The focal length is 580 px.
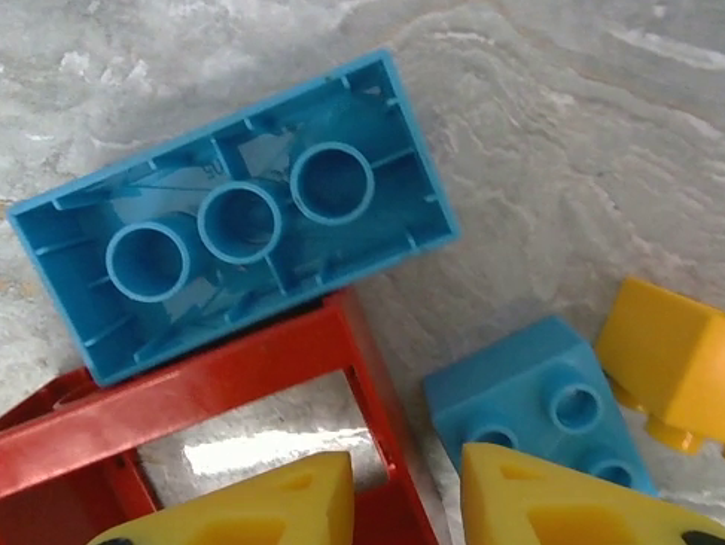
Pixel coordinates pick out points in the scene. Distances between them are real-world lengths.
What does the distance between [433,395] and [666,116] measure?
7.2 cm

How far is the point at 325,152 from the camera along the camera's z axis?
0.094 meters

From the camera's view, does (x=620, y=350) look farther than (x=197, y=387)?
Yes

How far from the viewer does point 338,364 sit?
8.8cm

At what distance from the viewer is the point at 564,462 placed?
10.4 centimetres

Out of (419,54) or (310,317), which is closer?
(310,317)

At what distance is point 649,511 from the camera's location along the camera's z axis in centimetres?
6.7

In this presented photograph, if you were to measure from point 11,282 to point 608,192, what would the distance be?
120mm

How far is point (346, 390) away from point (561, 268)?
0.168ft

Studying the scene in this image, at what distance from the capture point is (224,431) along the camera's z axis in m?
0.124

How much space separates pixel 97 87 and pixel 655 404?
0.377 feet

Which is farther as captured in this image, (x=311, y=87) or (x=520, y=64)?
(x=520, y=64)

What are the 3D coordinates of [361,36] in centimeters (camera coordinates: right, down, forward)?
(0.0, -4.4, 10.8)

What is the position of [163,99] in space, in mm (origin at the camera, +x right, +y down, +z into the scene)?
(-37, -33, 111)

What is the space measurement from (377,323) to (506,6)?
0.067m

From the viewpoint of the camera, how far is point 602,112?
4.35 inches

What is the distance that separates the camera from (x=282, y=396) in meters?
0.122

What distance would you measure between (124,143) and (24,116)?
19mm

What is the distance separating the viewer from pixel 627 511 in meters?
0.067

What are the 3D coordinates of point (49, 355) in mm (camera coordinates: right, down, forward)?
(-63, 17, 121)

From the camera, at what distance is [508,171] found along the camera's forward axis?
0.113m
